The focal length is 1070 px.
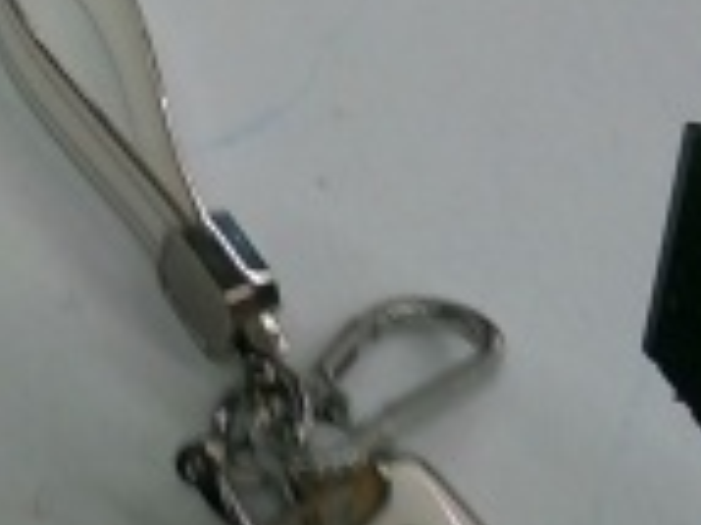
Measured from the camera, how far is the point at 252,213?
0.561ft

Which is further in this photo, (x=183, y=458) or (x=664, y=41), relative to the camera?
(x=664, y=41)

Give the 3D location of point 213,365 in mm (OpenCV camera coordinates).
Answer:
(-20, 15, 153)

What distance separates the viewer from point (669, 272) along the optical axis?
111 mm

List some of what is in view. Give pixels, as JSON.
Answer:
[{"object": "small metal ring", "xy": [404, 345]}]

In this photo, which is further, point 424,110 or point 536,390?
point 424,110

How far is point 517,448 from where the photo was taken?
0.161 meters

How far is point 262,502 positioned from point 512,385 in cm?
5.1

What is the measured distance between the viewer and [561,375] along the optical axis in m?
0.170

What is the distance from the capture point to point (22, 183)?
0.161 m

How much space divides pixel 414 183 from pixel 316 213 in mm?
19

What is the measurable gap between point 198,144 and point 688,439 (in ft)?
0.289

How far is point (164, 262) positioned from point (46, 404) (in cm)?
2.7

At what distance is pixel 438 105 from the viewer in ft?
0.644

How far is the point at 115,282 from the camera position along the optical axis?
0.157 metres

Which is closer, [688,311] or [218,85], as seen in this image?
[688,311]

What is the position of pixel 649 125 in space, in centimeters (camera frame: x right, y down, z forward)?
(5.4, -2.5, 20.8)

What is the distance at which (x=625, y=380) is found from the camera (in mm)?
174
